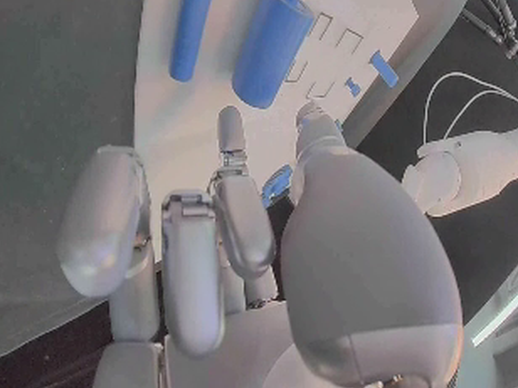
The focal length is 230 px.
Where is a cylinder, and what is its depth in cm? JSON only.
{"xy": [280, 26], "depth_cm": 11.6}
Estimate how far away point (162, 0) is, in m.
0.086
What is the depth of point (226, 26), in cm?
12.1
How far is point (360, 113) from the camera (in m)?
0.509
